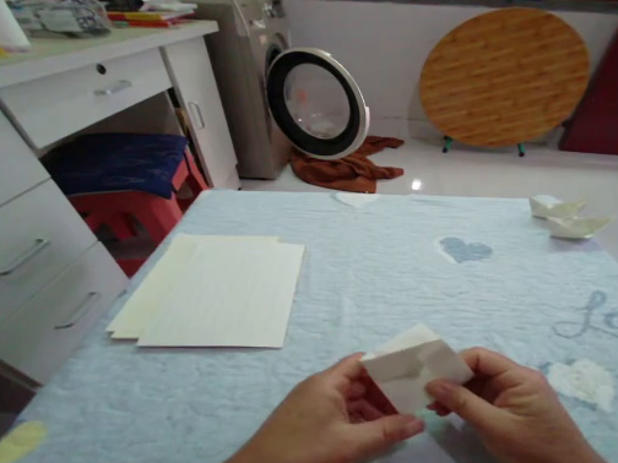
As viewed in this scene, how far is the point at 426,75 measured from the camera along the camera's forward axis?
176.9cm

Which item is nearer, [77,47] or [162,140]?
[77,47]

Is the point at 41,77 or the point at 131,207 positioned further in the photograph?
the point at 131,207

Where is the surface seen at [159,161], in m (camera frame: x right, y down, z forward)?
(-0.324, -0.210, 0.921)

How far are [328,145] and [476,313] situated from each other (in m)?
1.19

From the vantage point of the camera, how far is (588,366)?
32.3 cm

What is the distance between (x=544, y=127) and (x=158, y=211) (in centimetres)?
198.1

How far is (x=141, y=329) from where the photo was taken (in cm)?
40.7

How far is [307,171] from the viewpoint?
1.76m

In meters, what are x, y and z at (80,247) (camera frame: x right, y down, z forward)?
(-0.432, 0.040, 0.831)

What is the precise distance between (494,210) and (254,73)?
119.7 cm

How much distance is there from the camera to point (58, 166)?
0.93 m

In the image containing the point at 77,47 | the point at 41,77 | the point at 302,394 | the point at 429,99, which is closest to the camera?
the point at 302,394

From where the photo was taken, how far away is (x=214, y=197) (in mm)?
653

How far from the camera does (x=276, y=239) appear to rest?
1.738ft

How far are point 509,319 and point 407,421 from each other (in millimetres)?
199

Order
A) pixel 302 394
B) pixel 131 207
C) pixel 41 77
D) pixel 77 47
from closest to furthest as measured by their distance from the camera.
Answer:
pixel 302 394 → pixel 41 77 → pixel 77 47 → pixel 131 207

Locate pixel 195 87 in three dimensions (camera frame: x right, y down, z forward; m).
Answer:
(-0.316, -0.554, 1.168)

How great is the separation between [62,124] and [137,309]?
0.52m

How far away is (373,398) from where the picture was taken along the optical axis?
0.978ft

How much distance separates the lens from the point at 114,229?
56.20 inches

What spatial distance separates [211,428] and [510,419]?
22.8 cm
